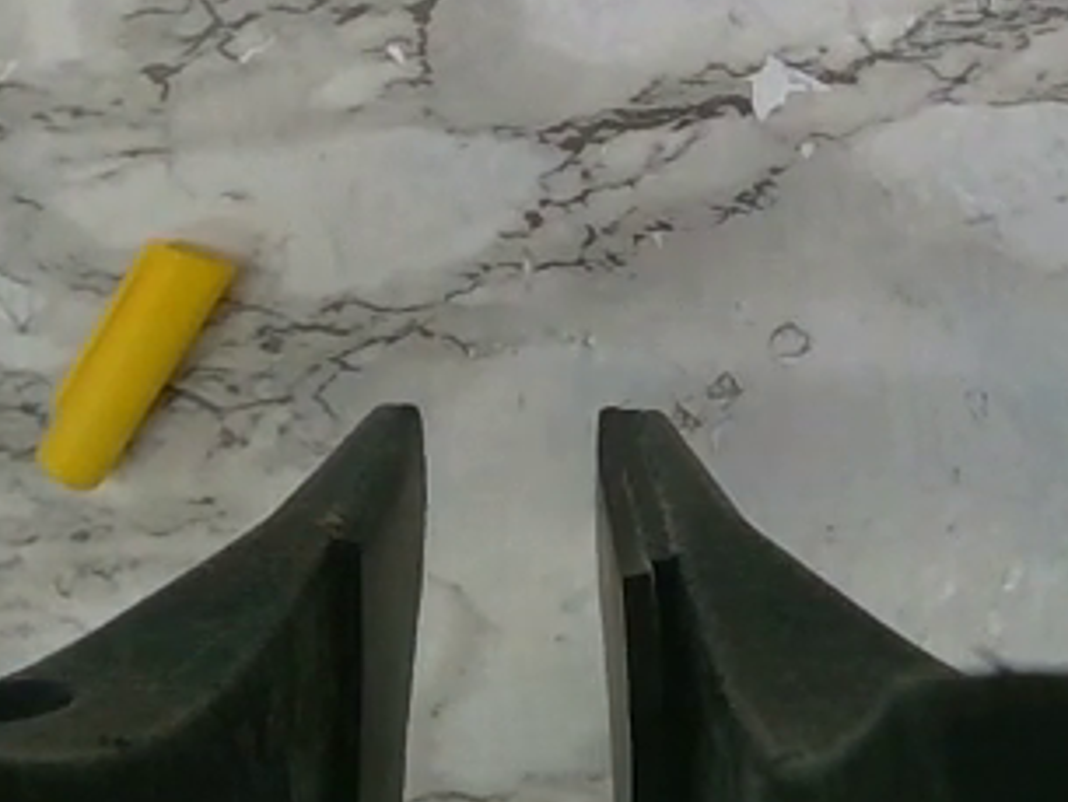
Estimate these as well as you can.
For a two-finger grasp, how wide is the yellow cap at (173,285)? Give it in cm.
1.3 cm
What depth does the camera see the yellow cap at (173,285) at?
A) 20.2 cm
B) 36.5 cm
A
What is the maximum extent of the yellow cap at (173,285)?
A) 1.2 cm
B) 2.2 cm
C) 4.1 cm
C
